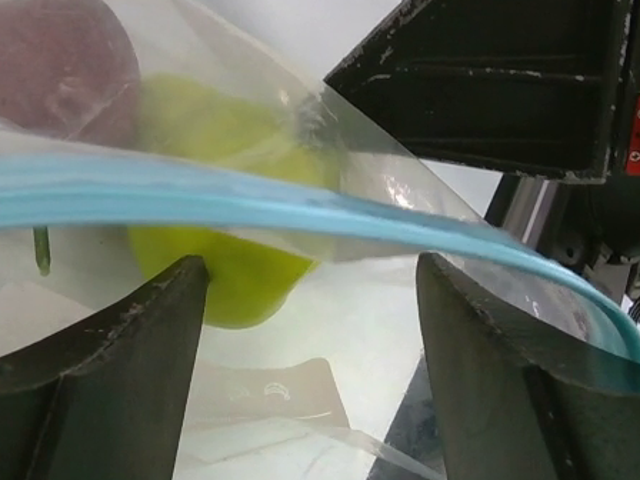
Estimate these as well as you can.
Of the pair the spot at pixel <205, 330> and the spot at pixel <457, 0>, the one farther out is the spot at pixel <205, 330>.
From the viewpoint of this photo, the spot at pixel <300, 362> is 22.6 centimeters away.
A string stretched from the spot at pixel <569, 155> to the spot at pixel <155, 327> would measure 10.1 centimeters.
